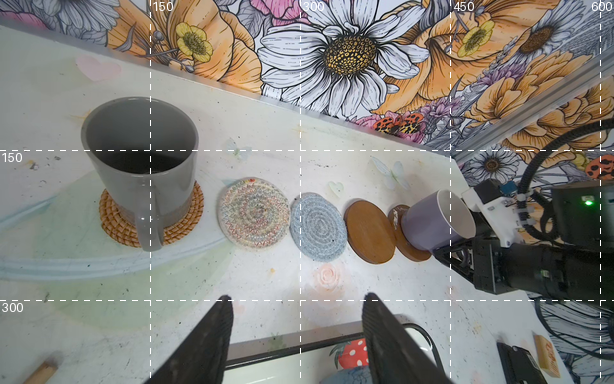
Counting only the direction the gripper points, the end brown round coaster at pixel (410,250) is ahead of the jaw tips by 253 mm.
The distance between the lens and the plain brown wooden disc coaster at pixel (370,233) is 388 mm.
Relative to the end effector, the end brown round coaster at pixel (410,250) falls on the right.
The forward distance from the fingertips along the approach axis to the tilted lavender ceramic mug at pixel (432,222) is 239 mm.
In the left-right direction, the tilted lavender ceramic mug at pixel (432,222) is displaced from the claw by 231 mm to the right.
